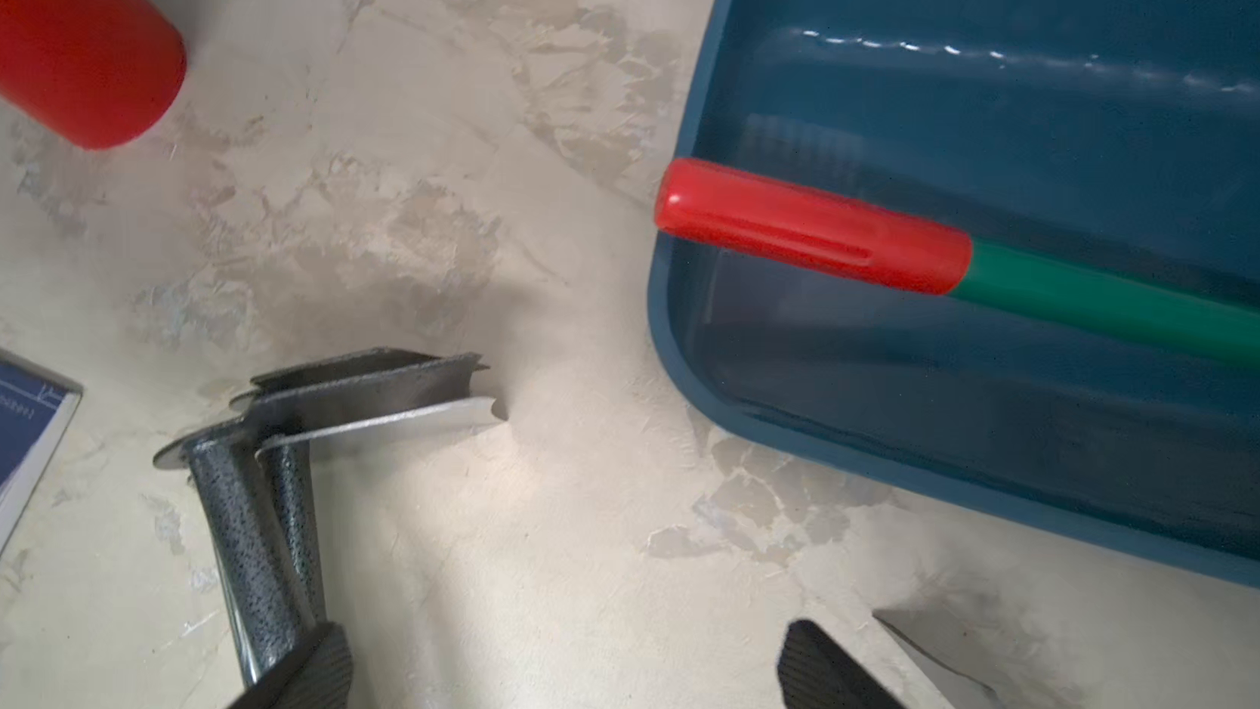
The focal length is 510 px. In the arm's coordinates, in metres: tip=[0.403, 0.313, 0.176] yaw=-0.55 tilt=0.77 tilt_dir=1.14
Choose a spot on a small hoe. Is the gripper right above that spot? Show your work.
Small hoe: at (946, 265)
Where the gripper would land: (603, 583)
Error right in the picture ≈ 0.129 m
Error up in the picture ≈ 0.107 m
Picture right, in the arm's axes = (cos(yaw), sin(yaw)) = (cos(-0.55), sin(-0.55)) = (0.853, -0.523)
Picture up, in the arm's axes = (-sin(yaw), cos(yaw)) = (0.523, 0.853)
Move = error right × picture right + error up × picture up = 0.129 × (0.853, -0.523) + 0.107 × (0.523, 0.853) = (0.166, 0.024) m
Goal = tip + move = (0.403, 0.313) + (0.166, 0.024) = (0.569, 0.337) m
Length of the move = √(0.166² + 0.024²) = 0.168 m
Lined up (within 0.02 m)? 0.168 ≥ 0.02, so no
